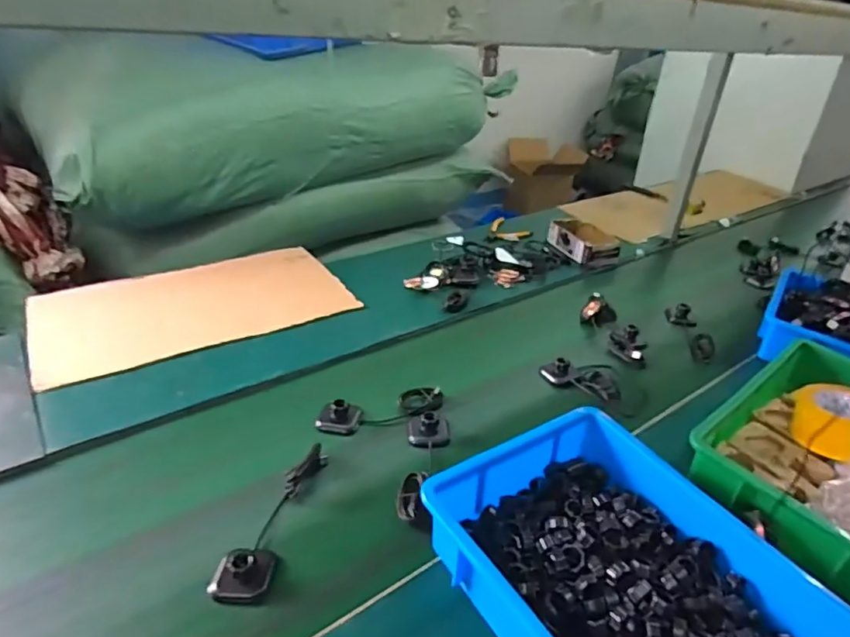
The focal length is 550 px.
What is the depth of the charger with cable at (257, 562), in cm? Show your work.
Edges: (316, 442), (229, 604)
Actual size: about 21.5 cm
Apparent size = sqrt((316 - 229)^2 + (604 - 442)^2) = 184 px
Depth = focal length * actual size / apparent size = 550 * 21.5 / 184 = 64.3 cm
